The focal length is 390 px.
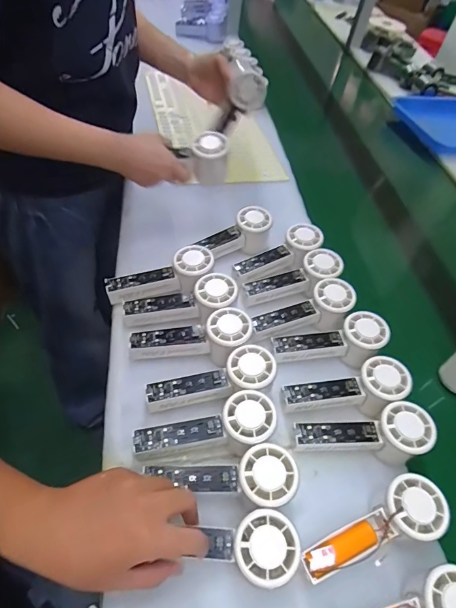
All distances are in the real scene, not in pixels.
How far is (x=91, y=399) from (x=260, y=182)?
0.76m

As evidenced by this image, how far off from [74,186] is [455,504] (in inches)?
35.09

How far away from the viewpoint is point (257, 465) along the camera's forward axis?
376 millimetres

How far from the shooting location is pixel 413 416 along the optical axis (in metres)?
0.43

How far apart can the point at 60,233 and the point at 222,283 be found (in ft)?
1.09

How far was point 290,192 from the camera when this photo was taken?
2.568 ft

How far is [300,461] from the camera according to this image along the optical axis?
43.7 cm

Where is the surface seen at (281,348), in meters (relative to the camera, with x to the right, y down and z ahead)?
(0.069, 0.058, 0.500)

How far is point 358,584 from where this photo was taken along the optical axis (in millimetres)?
370

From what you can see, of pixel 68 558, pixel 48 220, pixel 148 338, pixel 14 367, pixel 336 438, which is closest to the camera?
pixel 68 558

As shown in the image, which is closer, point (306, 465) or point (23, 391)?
point (306, 465)

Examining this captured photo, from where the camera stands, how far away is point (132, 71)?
2.029 ft

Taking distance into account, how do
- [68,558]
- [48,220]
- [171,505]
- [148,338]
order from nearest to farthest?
[68,558] → [171,505] → [148,338] → [48,220]

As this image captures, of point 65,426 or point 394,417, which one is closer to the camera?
point 394,417

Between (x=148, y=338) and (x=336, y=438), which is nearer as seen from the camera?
(x=336, y=438)

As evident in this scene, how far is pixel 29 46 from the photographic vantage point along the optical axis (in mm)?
432

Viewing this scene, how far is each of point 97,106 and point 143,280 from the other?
274mm

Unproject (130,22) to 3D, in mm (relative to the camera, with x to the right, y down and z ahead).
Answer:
(-142, -409, 562)

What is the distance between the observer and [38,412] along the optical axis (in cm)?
113.2

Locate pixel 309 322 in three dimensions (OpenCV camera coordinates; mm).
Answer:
(116, 26, 549)

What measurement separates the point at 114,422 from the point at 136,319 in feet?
0.43

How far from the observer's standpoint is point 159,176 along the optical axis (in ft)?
1.86

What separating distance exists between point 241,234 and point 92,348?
0.54m
